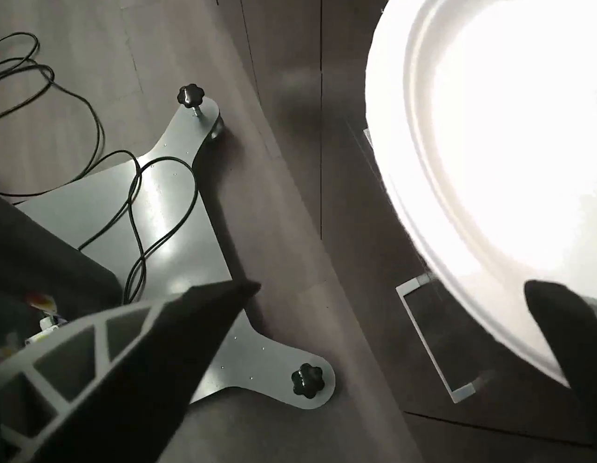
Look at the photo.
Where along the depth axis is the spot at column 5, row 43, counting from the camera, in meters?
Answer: approx. 1.300 meters
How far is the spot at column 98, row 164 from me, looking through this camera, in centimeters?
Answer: approx. 115.1 centimeters
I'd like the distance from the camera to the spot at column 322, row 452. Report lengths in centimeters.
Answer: approx. 91.5 centimeters
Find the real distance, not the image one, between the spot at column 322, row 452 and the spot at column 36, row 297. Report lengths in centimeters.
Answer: approx. 58.9 centimeters
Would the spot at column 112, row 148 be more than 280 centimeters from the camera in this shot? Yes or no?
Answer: no
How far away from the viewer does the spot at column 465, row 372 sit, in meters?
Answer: approx. 0.356 meters
